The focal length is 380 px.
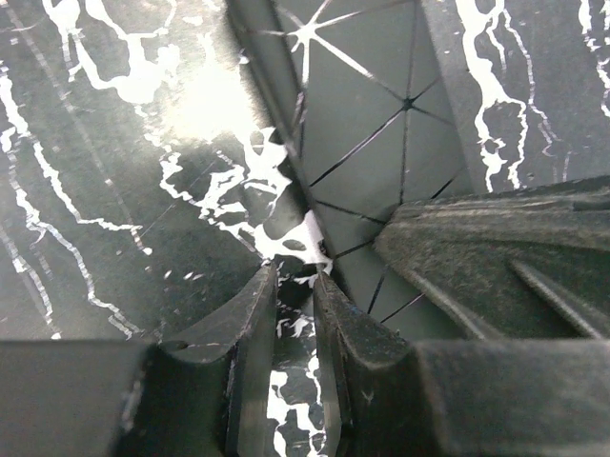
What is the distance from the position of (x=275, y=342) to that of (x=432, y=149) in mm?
98

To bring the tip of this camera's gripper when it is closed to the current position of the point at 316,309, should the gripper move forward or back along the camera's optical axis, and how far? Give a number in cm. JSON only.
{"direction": "back", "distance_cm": 2.1}

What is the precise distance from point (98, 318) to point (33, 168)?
0.059 m

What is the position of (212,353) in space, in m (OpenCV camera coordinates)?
(-0.016, 0.022, 0.068)

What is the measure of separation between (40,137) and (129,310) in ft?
0.227

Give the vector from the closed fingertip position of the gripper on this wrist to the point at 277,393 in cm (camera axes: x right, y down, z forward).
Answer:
(-0.7, 5.2, 1.4)

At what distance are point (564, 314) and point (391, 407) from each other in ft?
0.199

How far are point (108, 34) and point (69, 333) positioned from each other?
10.9 centimetres

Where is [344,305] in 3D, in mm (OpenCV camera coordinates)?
(13, 20, 103)

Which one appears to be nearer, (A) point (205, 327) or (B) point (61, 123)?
(A) point (205, 327)

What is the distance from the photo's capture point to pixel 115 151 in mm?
132

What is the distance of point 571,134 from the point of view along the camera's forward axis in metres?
0.166

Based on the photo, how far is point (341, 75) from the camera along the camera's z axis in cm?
10.5

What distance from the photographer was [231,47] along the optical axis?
0.132 meters

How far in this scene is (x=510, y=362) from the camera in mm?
32

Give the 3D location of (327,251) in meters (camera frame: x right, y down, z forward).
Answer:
(0.012, 0.009, 0.155)

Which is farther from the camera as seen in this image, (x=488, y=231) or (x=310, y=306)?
(x=310, y=306)

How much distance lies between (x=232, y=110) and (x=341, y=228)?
0.200ft

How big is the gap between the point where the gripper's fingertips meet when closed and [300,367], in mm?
43

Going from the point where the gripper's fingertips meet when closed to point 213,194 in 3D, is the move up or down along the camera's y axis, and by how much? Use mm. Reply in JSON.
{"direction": "up", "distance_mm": 33}

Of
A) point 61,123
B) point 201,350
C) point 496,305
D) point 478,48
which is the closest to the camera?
point 201,350

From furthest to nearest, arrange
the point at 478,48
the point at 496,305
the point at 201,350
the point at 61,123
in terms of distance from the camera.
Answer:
the point at 478,48 > the point at 61,123 > the point at 496,305 > the point at 201,350

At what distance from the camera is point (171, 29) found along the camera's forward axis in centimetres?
12.8

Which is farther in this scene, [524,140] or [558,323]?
[524,140]

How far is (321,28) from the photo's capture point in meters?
0.102

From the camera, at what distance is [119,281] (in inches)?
5.54

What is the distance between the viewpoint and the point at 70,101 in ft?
0.413
